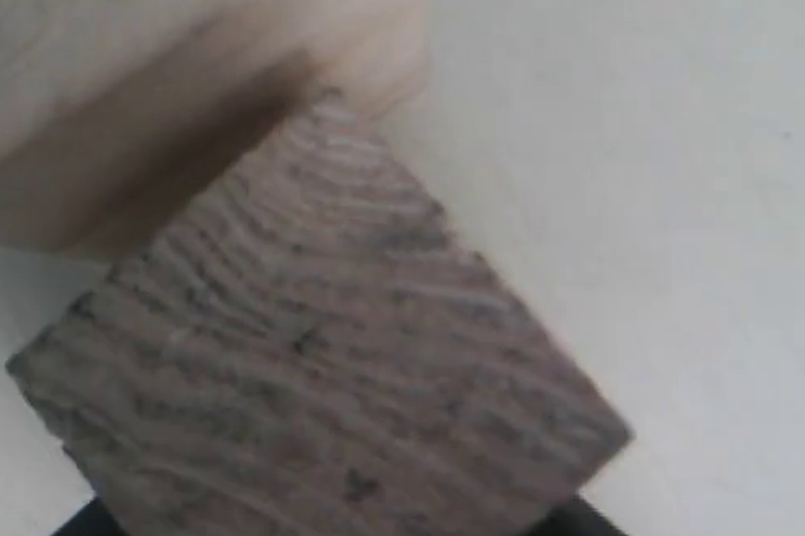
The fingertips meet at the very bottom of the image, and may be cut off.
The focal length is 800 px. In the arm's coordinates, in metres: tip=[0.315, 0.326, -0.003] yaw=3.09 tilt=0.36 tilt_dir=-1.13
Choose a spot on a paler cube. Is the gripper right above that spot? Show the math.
Paler cube: at (95, 70)
Spot straight below the gripper: (331, 529)
Gap right in the image ≈ -0.017 m
Gap up in the image ≈ 0.057 m
Image right, in the arm's axes = (cos(yaw), sin(yaw)) = (cos(3.09), sin(3.09)) = (-0.999, 0.052)
Image up, in the arm's axes = (-sin(yaw), cos(yaw)) = (-0.052, -0.999)
Move = gap right · image right + gap up · image up = -0.017 · (-0.999, 0.052) + 0.057 · (-0.052, -0.999) = (0.014, -0.058) m
Goal = tip + move = (0.315, 0.326) + (0.014, -0.058) = (0.329, 0.268) m
Length of the move = √(0.014² + (-0.058)²) = 0.060 m
Lined up (within 0.02 m)? 0.060 ≥ 0.02, so no
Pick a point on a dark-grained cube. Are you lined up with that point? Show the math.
Dark-grained cube: at (323, 429)
Spot straight below the gripper: (331, 529)
Gap right in the image ≈ 0.004 m
Gap up in the image ≈ 0.021 m
Image right, in the arm's axes = (cos(yaw), sin(yaw)) = (cos(3.09), sin(3.09)) = (-0.999, 0.052)
Image up, in the arm's axes = (-sin(yaw), cos(yaw)) = (-0.052, -0.999)
Move = gap right · image right + gap up · image up = 0.004 · (-0.999, 0.052) + 0.021 · (-0.052, -0.999) = (-0.005, -0.021) m
Goal = tip + move = (0.315, 0.326) + (-0.005, -0.021) = (0.310, 0.305) m
Length of the move = √((-0.005)² + (-0.021)²) = 0.022 m
Lined up (within 0.02 m)? 0.022 ≥ 0.02, so no
